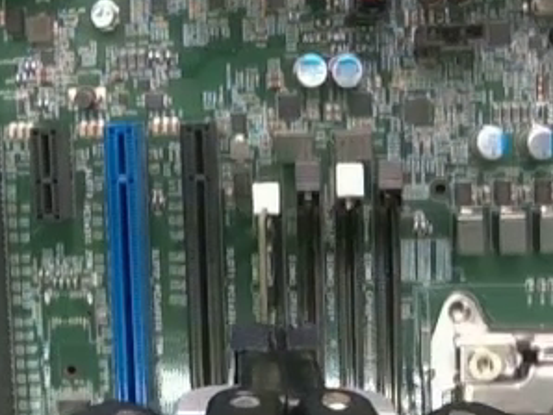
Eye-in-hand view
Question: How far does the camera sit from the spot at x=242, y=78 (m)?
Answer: Close to 0.196 metres.

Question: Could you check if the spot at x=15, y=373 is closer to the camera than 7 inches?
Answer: Nope.

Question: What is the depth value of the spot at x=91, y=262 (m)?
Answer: It's 0.206 metres away.

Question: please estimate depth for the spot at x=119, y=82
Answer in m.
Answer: That's 0.197 metres.

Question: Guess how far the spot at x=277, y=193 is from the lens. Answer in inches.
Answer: Roughly 7.1 inches from the viewpoint.

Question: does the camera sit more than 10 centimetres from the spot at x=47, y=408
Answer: Yep.

